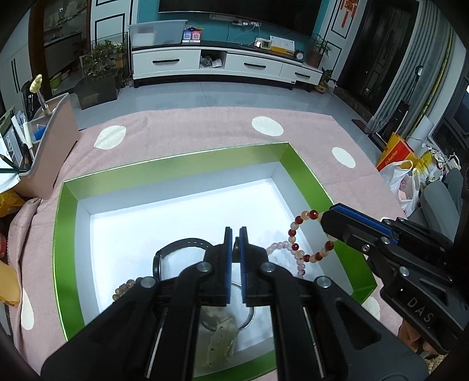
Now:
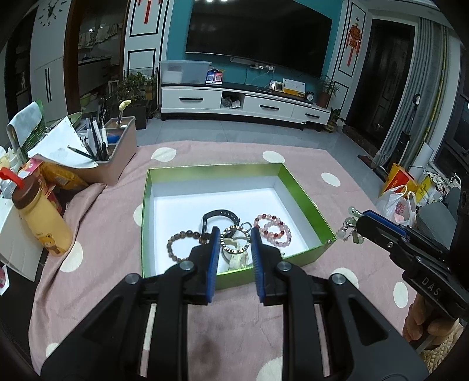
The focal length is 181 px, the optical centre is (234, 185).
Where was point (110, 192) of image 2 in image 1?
[44, 211]
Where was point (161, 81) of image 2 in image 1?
[131, 46]
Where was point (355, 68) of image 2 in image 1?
[349, 30]
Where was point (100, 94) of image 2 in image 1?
[72, 71]
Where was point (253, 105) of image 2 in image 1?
[237, 63]
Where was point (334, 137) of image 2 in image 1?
[324, 98]
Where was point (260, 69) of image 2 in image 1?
[243, 26]
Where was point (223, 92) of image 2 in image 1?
[202, 51]
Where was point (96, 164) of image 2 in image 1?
[18, 179]
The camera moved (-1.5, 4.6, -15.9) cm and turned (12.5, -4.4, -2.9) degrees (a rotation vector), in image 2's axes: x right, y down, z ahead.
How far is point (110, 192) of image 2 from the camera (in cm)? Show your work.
In image 1: (44, 211)
Lens distortion: too large to triangulate
Depth by eye: about 32.5 cm
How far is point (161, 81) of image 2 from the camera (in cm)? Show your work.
In image 1: (131, 46)
Lens distortion: too large to triangulate
Depth by eye: about 141.2 cm
